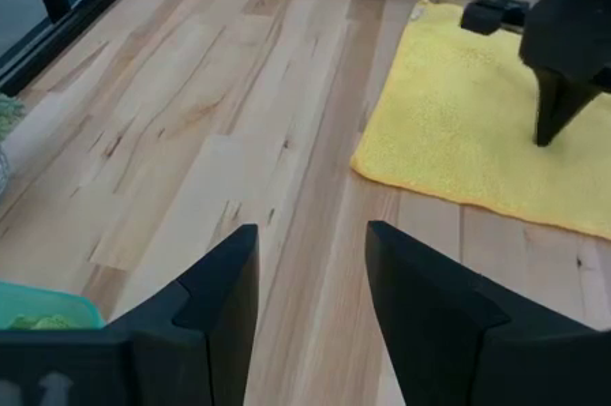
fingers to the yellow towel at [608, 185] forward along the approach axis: 0.21m
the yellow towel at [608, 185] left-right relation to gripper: right
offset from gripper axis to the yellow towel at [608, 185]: right: 0.25m, down: 0.07m
